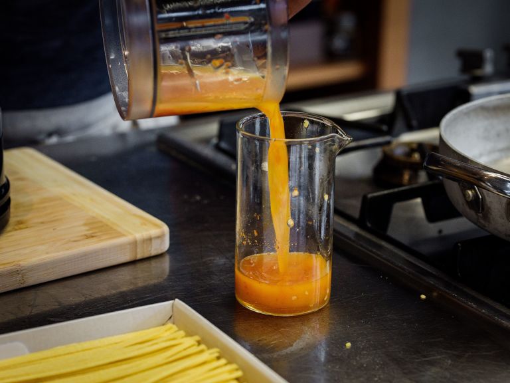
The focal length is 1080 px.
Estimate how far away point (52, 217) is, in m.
0.97
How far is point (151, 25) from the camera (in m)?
0.75
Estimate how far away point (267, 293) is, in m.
0.82
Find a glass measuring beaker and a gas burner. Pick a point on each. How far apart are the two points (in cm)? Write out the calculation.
Glass measuring beaker: pixel (303, 217), depth ~ 83.5 cm
Gas burner: pixel (402, 163), depth ~ 108.1 cm
Gap in the image plane ~ 12.0 cm
Depth gap = 108.1 - 83.5 = 24.6 cm
Straight-line distance = sqrt(gap in the image plane**2 + depth gap**2) = sqrt(12.0**2 + 24.6**2) = 27.4 cm
